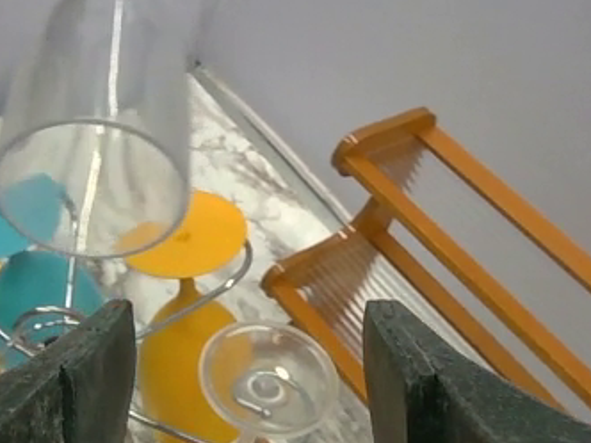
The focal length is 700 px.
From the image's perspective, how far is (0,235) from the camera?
370mm

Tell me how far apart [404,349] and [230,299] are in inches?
27.21

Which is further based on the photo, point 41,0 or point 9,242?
point 41,0

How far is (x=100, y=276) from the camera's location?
2.551 feet

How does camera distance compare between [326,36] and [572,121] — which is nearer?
[572,121]

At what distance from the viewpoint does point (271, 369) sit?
0.352m

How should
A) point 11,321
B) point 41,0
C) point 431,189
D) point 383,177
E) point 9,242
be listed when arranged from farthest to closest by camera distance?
point 41,0
point 431,189
point 383,177
point 11,321
point 9,242

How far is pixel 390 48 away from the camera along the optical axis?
0.781m

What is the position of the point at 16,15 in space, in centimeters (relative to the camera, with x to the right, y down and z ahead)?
(-35.6, -26.4, 88.7)

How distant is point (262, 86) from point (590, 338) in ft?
1.839

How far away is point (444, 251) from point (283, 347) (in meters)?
0.179

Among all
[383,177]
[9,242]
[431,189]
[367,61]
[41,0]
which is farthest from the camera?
[41,0]

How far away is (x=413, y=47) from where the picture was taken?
2.470ft

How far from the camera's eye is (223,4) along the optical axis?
1019mm

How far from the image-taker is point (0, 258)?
1.186 feet

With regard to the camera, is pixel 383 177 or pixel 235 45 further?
pixel 235 45

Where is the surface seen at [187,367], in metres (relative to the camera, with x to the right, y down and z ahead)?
(-0.068, 0.091, 0.437)

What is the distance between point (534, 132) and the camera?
2.179 feet

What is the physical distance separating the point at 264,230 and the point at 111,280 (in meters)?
0.202

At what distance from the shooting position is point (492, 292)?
47.6 cm

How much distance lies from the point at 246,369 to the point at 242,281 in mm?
466

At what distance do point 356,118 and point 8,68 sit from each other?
0.472 m

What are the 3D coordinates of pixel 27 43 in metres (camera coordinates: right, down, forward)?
(-0.357, -0.237, 0.925)
